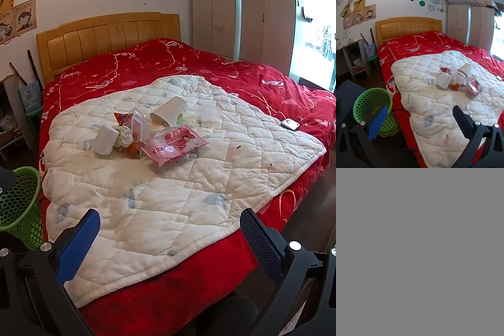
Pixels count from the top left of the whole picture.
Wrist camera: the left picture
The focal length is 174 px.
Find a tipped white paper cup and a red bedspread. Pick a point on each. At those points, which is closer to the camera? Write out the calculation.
Tipped white paper cup: at (169, 110), depth ~ 42.2 cm
Red bedspread: at (225, 65), depth ~ 124.0 cm
Compare the depths: 42.2 < 124.0
Closer: tipped white paper cup
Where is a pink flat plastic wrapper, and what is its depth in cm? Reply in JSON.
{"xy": [173, 145], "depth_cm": 35.1}
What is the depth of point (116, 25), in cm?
141.8
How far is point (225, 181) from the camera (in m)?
0.31
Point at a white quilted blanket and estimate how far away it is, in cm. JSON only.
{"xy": [169, 195], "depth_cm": 28.3}
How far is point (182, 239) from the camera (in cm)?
21.0
